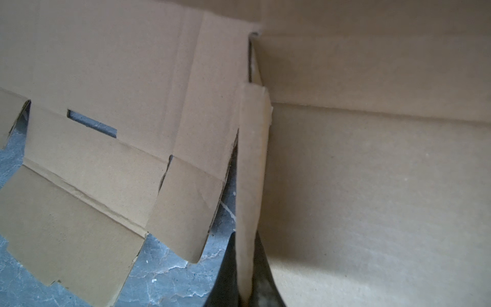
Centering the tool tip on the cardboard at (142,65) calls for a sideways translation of 0.068 meters to the left.
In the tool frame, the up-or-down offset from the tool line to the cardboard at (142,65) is 0.081 meters up.
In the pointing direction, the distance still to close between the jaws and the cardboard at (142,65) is 0.067 meters.
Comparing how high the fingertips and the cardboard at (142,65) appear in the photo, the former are lower.
